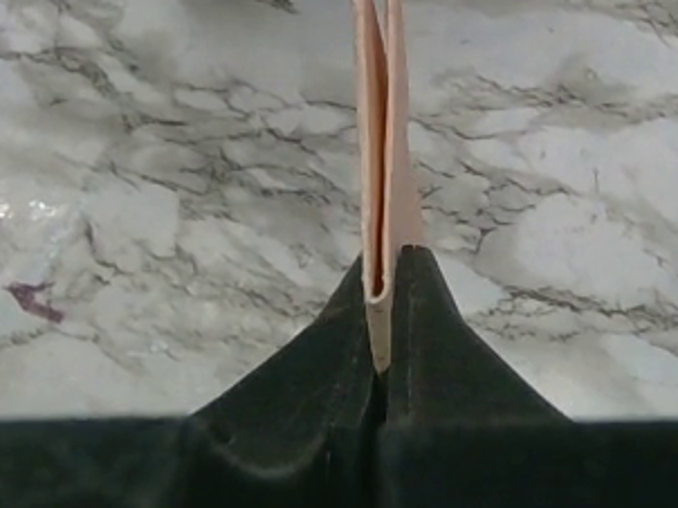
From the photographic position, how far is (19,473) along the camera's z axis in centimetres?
3.4

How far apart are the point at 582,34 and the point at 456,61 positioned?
62mm

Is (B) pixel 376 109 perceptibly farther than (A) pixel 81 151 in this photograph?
No

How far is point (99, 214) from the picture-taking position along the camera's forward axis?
1.281 ft

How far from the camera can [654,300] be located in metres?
0.37

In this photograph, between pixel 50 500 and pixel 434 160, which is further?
pixel 434 160

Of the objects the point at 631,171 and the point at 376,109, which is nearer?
the point at 376,109

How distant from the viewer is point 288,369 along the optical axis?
0.10 metres

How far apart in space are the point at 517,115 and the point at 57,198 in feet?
0.67

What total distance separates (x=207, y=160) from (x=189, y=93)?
1.33 inches

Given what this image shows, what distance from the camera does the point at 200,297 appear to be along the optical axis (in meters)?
0.38

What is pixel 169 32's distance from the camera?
1.341 ft

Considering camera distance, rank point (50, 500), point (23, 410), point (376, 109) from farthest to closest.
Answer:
point (23, 410), point (376, 109), point (50, 500)

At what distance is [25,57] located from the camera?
1.341 ft

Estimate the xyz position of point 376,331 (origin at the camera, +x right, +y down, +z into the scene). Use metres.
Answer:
(0.005, 0.009, 0.105)

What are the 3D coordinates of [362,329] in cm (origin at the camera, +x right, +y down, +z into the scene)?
(0.3, 0.9, 10.6)

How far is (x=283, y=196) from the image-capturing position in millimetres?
389

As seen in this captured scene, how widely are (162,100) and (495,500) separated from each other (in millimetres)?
387

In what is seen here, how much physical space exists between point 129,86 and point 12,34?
6.1 centimetres

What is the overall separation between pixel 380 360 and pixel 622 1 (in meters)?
0.36

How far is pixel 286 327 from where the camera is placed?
1.234 feet

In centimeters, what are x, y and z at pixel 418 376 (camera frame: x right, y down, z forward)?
(0.8, 1.2, 9.0)

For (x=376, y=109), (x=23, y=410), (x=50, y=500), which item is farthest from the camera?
(x=23, y=410)
